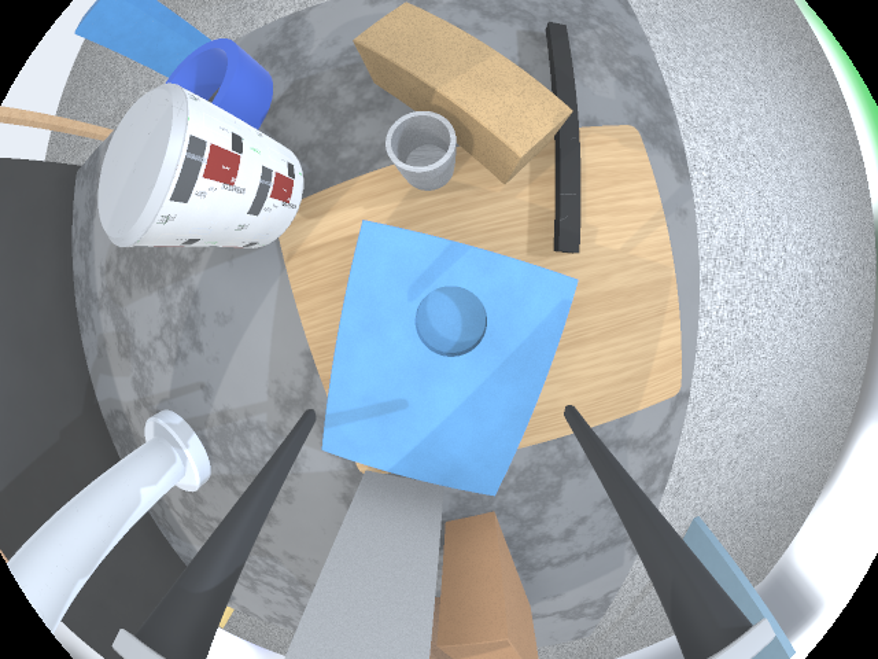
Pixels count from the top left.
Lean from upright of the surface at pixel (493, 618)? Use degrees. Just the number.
0
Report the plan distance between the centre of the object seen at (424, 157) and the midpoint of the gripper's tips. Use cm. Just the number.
11.5
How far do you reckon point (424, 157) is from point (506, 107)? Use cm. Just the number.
6.2
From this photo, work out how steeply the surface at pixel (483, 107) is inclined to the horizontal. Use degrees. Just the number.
0
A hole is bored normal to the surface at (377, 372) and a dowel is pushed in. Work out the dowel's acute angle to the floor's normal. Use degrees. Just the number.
0
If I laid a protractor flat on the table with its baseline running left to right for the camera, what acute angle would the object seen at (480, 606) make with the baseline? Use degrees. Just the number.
71
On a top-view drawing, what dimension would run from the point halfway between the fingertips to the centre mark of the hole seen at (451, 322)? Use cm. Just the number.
2.8
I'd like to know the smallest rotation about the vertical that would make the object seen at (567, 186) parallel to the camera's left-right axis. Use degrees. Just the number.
87
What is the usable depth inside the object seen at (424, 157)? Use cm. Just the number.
3.7
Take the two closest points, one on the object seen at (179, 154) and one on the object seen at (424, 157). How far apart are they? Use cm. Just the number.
6.3
